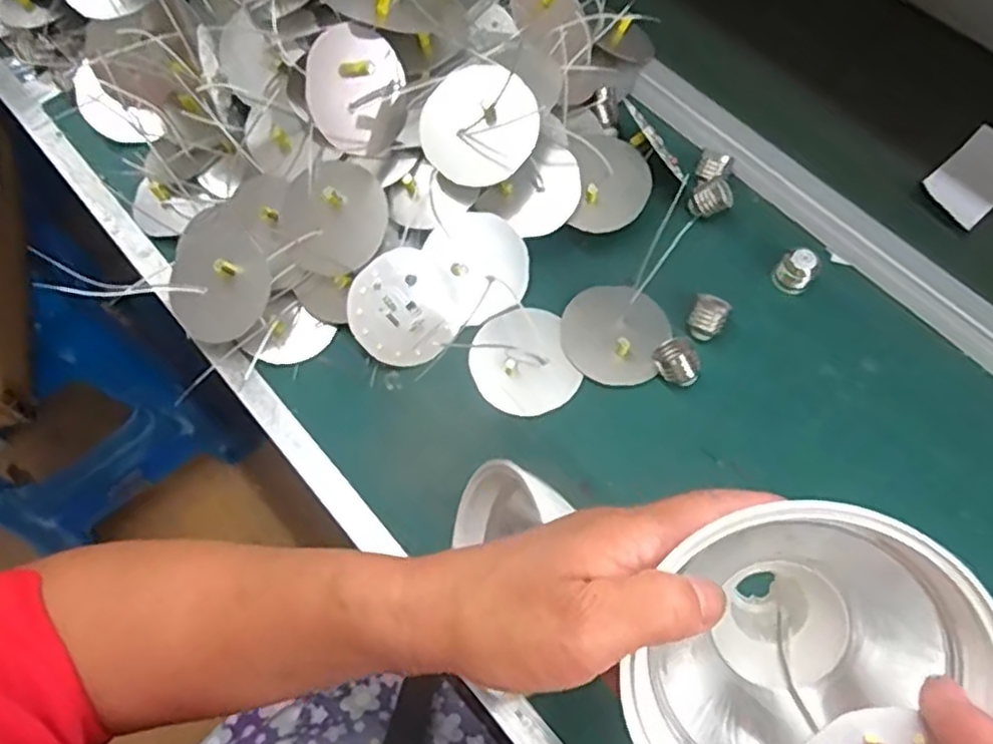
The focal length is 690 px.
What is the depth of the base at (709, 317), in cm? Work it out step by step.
Endpoints: (717, 296), (698, 341)
True size ≈ 3.3 cm
Apparent size = sqrt((717 - 698)^2 + (341 - 296)^2) = 49 px
Distance = focal length * true size / apparent size = 690 * 3.3 / 49 = 46.5 cm
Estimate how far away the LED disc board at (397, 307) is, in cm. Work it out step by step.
Endpoints: (404, 247), (404, 368)
True size ≈ 8.0 cm
Apparent size = 368 - 247 = 121 px
Distance = focal length * true size / apparent size = 690 * 8.0 / 121 = 45.6 cm
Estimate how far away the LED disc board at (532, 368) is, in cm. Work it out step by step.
Endpoints: (501, 312), (543, 415)
True size ≈ 7.4 cm
Apparent size = sqrt((543 - 501)^2 + (415 - 312)^2) = 111 px
Distance = focal length * true size / apparent size = 690 * 7.4 / 111 = 46.0 cm
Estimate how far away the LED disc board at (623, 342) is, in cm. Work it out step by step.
Endpoints: (560, 334), (672, 334)
True size ≈ 7.6 cm
Apparent size = 672 - 560 = 112 px
Distance = focal length * true size / apparent size = 690 * 7.6 / 112 = 46.8 cm
